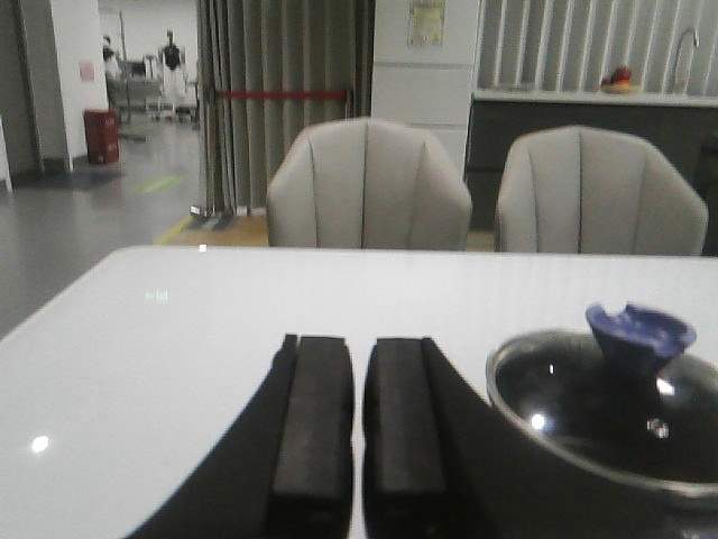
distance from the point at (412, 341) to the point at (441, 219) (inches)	44.3
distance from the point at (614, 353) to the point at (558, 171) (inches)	40.3
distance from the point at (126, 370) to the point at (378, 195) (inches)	33.1
